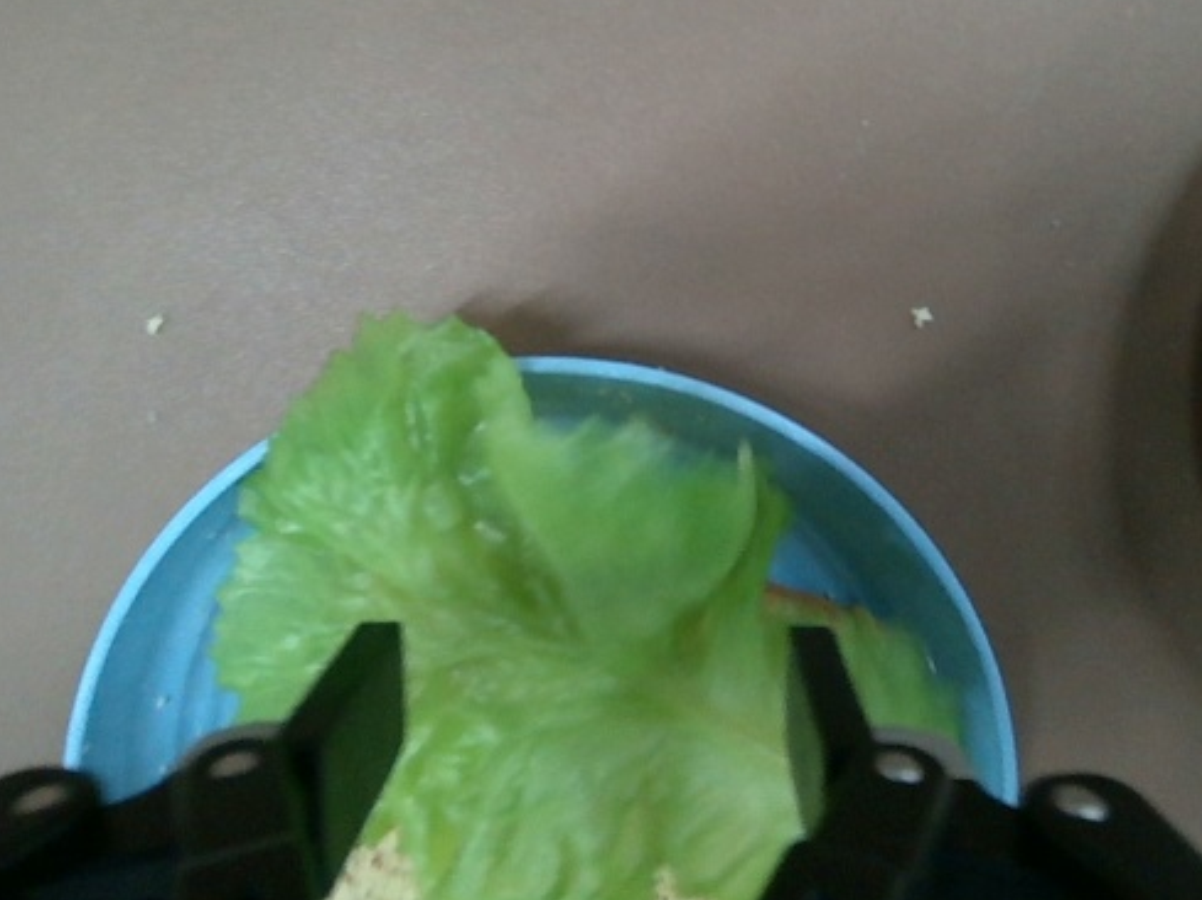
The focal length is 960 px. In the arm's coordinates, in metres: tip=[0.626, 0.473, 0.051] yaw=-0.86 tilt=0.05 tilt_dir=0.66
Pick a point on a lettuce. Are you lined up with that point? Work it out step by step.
Lettuce: pixel (539, 618)
Where the gripper would land: (605, 648)
Gap right in the picture ≈ -0.012 m
Gap up in the picture ≈ 0.006 m
Picture right, in the arm's axes = (cos(yaw), sin(yaw)) = (cos(-0.86), sin(-0.86)) = (0.652, -0.758)
Picture up, in the arm's axes = (-sin(yaw), cos(yaw)) = (0.758, 0.652)
Move = gap right × picture right + gap up × picture up = -0.012 × (0.652, -0.758) + 0.006 × (0.758, 0.652) = (-0.003, 0.013) m
New position = tip + move = (0.626, 0.473) + (-0.003, 0.013) = (0.623, 0.486) m
Length of the move = √((-0.003)² + 0.013²) = 0.013 m
Lined up (within 0.02 m)? 0.013 < 0.02, so yes
